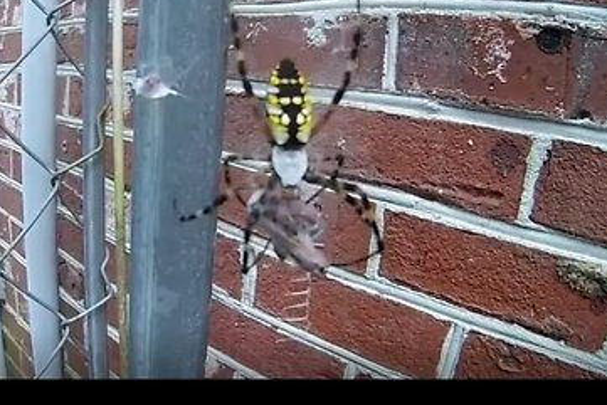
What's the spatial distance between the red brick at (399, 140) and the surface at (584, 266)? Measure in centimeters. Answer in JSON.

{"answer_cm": 14.4}

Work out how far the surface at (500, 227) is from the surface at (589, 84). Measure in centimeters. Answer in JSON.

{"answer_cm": 11.0}

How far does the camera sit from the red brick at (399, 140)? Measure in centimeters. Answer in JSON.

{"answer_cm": 79.8}

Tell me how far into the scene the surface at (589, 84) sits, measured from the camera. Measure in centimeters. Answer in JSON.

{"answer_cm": 71.5}

